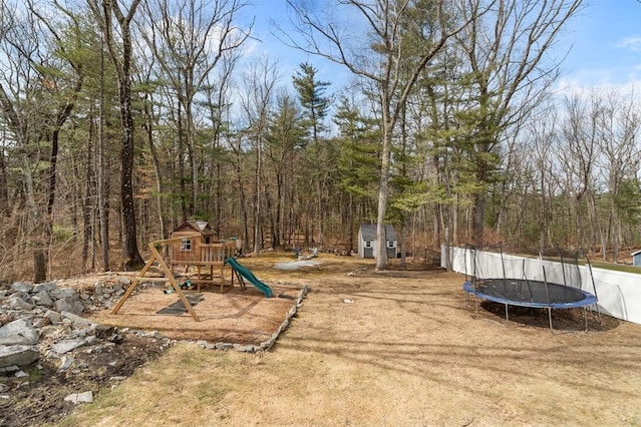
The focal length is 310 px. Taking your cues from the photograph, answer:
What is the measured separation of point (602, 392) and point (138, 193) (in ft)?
71.0

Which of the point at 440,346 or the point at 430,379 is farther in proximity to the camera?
the point at 440,346

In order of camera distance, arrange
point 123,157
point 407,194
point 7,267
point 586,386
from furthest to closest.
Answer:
point 407,194, point 123,157, point 7,267, point 586,386

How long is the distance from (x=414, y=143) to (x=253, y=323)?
12130 millimetres

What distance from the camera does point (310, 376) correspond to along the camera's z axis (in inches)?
150

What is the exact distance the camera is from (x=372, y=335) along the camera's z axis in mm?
5138

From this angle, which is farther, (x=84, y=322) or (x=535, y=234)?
(x=535, y=234)

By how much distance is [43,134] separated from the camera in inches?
498

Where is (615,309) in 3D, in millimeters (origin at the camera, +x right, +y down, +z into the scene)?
(5726, 1860, 6098)

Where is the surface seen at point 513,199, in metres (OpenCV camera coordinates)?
(17.13, -1.20, 27.94)

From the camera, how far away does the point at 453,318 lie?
19.9 feet

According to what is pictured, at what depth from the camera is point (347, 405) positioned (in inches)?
126

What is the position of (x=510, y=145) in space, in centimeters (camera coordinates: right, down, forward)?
(1341, -479, 2220)

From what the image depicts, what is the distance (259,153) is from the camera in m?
18.6

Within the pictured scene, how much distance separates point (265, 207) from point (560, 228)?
26.8 m

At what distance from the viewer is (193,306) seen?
6.74 meters

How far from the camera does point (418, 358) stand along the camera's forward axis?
433cm

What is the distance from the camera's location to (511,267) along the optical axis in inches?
357

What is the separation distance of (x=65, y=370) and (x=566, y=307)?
7350 millimetres

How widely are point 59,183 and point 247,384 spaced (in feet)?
50.8

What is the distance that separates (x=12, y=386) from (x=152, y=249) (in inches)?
110

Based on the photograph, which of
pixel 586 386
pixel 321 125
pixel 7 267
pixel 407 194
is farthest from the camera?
pixel 321 125
